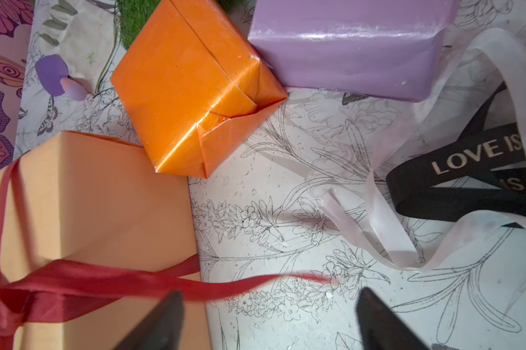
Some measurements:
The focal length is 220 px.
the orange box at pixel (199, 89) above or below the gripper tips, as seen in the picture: above
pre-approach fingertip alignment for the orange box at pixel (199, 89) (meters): 0.062 left, 0.066 up
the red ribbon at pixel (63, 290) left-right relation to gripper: left
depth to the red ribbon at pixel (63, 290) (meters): 0.153
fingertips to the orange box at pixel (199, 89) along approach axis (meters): 0.139
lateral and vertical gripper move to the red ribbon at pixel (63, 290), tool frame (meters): 0.143 left, 0.046 down
